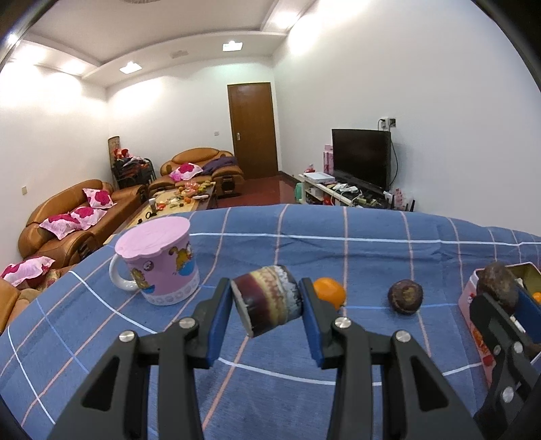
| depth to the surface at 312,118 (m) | 2.47 |
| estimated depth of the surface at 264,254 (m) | 0.28 |
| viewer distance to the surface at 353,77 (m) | 1.42 |
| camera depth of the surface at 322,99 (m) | 2.09 |
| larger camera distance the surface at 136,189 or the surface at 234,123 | surface at 234,123 |
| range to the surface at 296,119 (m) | 3.01 |
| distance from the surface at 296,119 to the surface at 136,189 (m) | 2.80 |
